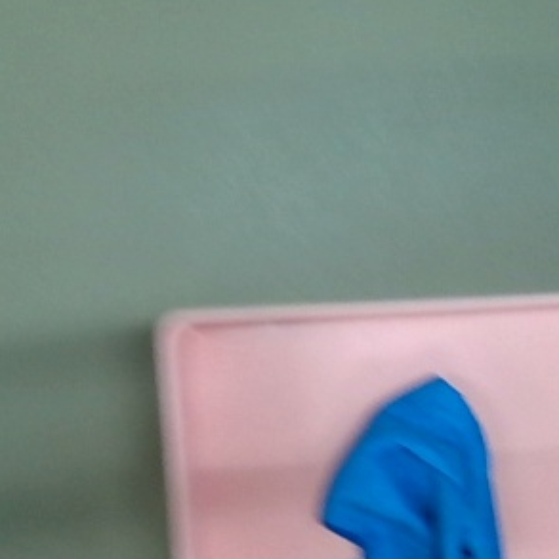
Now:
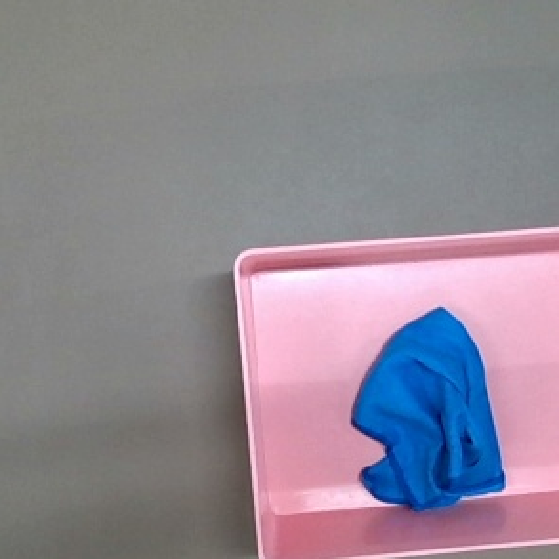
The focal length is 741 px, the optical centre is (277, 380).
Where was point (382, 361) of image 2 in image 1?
[361, 445]
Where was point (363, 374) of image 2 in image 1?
[334, 456]
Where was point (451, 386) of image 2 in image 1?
[448, 483]
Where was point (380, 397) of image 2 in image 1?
[357, 491]
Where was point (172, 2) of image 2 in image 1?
out of view
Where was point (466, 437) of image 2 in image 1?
[466, 550]
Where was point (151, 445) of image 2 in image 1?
[59, 542]
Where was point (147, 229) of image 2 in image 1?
[54, 264]
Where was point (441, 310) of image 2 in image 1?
[438, 380]
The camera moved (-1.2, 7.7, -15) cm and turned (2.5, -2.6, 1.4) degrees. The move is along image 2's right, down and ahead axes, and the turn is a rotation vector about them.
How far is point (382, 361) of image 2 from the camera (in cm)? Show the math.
In image 1: (361, 445)
Lens distortion: small
With the camera's turn undone = (361, 445) rotated by (-2.5, 2.6, -1.4) degrees = (398, 476)
Disparity in y = 476 - 361 = 115 px
Pixels from centre = 476 - 380 = 96 px
Depth = (focal length · move down - pixels from centre · move ahead) / disparity = (741 · 7.7 - 96 · (-15)) / 115 = (5705.7 - (-1440)) / 115 = 7145.7 / 115 = 62.1 cm
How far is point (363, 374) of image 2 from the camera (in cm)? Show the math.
In image 1: (334, 456)
Lens distortion: small
With the camera's turn undone = (334, 456) rotated by (-2.5, 2.6, -1.4) degrees = (371, 487)
Disparity in y = 487 - 374 = 113 px
Pixels from centre = 487 - 380 = 107 px
Depth = (focal length · move down - pixels from centre · move ahead) / disparity = (741 · 7.7 - 107 · (-15)) / 113 = (5705.7 - (-1605)) / 113 = 7310.7 / 113 = 64.7 cm
